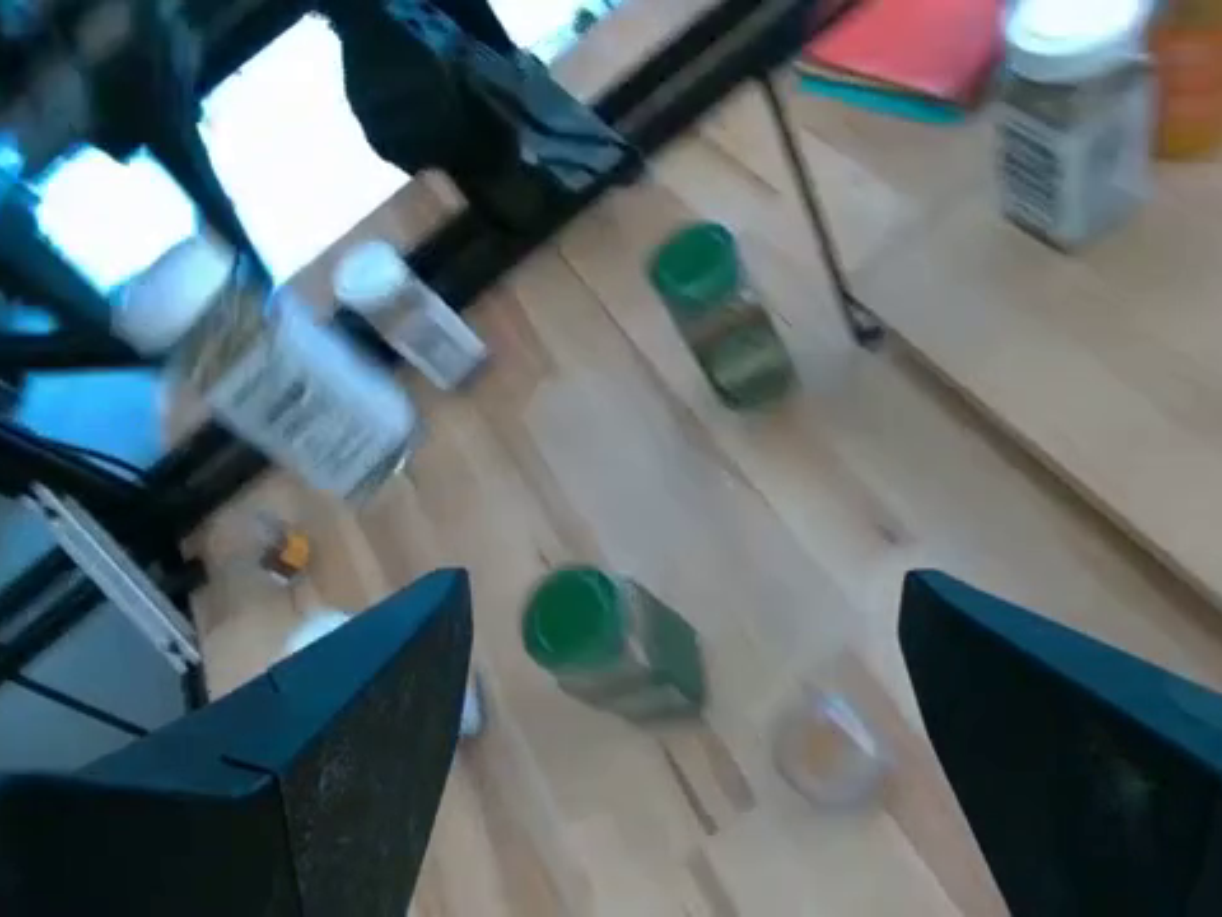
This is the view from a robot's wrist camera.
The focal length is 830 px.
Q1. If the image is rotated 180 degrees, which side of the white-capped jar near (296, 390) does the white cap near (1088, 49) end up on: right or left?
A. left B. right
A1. A

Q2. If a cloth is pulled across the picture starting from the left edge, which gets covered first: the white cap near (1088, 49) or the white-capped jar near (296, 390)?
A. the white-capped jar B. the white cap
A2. A

